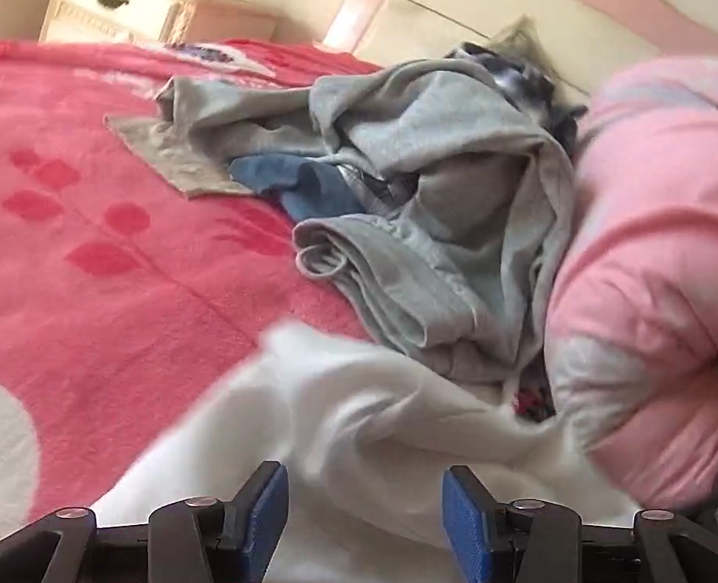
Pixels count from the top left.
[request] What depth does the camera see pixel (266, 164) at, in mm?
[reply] 573 mm
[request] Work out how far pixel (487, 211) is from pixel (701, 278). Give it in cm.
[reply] 20.9 cm
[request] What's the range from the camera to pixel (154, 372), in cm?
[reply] 31.3 cm
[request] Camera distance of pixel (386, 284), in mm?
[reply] 445 mm
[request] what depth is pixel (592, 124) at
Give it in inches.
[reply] 24.7 in
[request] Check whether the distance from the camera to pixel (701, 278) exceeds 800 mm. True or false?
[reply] False
